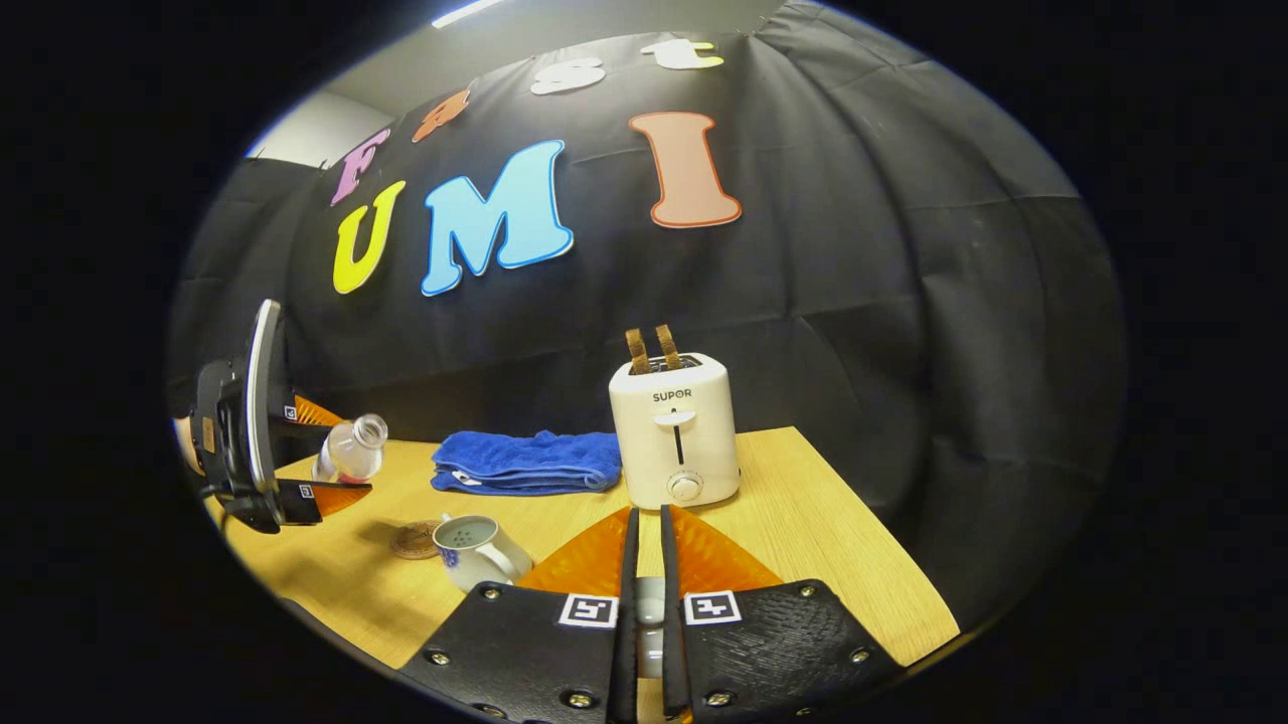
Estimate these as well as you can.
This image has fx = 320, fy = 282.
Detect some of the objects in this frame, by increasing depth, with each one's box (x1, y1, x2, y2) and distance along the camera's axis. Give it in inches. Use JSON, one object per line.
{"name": "white mug", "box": [433, 513, 532, 592], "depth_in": 6.5}
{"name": "brown coaster", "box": [390, 521, 439, 560], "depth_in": 9.1}
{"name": "white toaster", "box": [609, 353, 741, 510], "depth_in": 11.4}
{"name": "blue towel", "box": [431, 430, 621, 496], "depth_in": 16.1}
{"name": "blue letter M", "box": [422, 140, 574, 297], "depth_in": 19.0}

